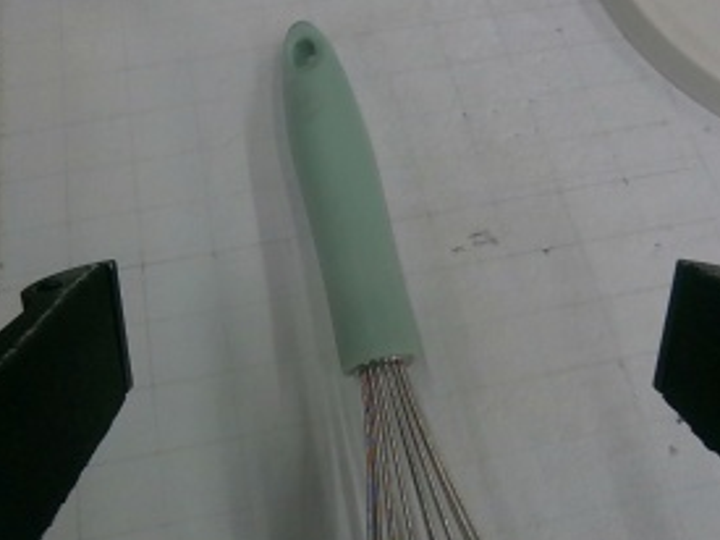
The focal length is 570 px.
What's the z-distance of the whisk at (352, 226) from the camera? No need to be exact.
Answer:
It's 6 in away.
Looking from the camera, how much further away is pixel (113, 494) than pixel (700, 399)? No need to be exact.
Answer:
My estimate is 3 in.
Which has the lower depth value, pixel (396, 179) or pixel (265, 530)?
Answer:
Pixel (265, 530), by the look of it.
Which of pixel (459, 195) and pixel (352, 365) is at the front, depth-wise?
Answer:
It looks like pixel (352, 365) is nearer.
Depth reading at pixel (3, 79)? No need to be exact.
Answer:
It's roughly 8 in from the lens.
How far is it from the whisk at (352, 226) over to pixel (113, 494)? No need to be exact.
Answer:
About 4 in, straight-line.
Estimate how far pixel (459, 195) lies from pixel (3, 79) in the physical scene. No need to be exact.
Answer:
It comes to 7 in.
